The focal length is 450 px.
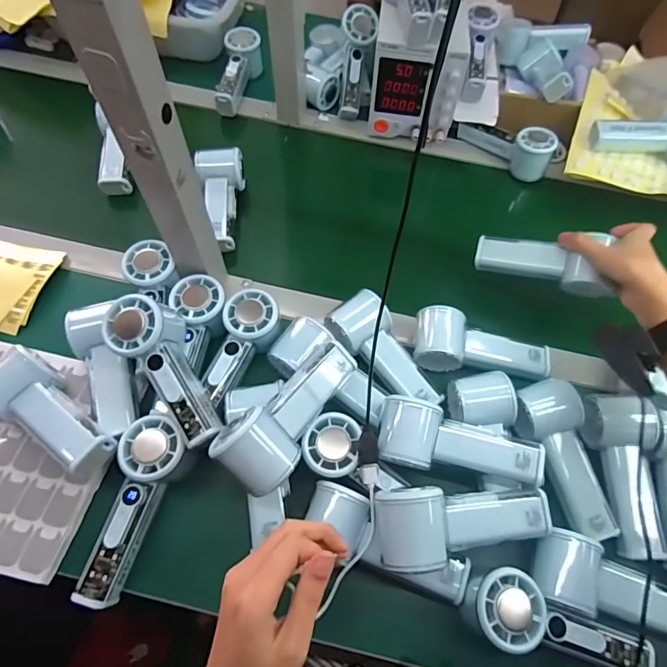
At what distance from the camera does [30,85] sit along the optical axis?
0.912 metres

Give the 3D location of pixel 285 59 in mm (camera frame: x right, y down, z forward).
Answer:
(-68, -393, 631)

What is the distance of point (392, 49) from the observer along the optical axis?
1.945 feet

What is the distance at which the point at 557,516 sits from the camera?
0.439 metres

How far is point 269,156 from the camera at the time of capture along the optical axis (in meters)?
0.812

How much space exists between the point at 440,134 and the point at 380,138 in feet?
0.308

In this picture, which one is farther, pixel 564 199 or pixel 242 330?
pixel 564 199

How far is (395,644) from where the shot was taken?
41.4 centimetres

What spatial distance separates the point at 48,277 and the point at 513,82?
77.0 centimetres

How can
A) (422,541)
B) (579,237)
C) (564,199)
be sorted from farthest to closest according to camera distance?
(564,199)
(579,237)
(422,541)

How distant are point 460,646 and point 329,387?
25.5 cm

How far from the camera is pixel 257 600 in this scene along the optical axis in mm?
282

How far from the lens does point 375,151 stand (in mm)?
732

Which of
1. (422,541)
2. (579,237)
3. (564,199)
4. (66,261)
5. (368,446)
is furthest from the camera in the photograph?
(564,199)

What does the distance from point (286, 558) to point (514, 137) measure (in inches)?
25.44

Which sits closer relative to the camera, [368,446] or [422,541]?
[422,541]

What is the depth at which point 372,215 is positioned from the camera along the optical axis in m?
0.808

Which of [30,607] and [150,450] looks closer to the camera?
[150,450]

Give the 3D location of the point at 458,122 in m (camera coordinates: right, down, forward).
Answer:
(0.195, -0.330, 0.674)

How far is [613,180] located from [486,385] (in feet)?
1.241

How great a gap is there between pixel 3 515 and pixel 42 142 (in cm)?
86.2

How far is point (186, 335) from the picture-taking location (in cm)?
48.2

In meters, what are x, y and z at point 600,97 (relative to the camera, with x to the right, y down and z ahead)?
(0.409, -0.363, 0.650)
